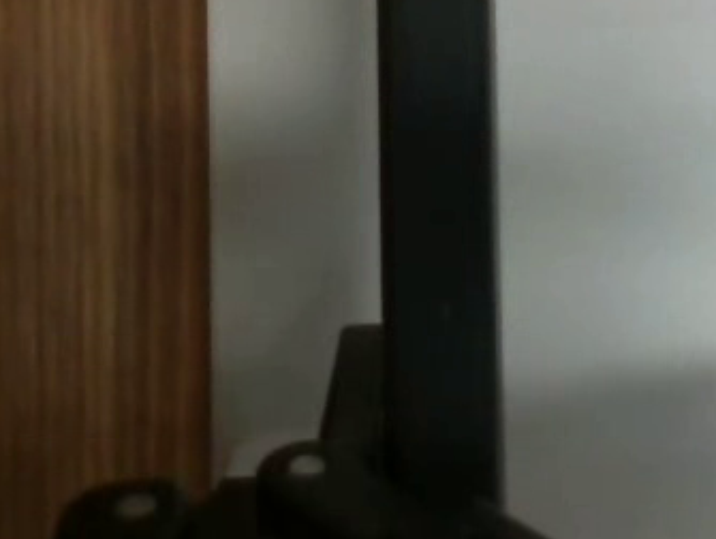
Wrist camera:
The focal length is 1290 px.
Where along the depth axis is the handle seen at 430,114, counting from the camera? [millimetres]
150 millimetres
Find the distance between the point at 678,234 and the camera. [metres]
0.218 metres
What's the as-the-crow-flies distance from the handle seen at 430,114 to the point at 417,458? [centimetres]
4.0 centimetres
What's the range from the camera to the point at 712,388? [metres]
0.217 metres
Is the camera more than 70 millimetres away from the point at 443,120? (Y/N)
Y
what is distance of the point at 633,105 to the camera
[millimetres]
220 millimetres
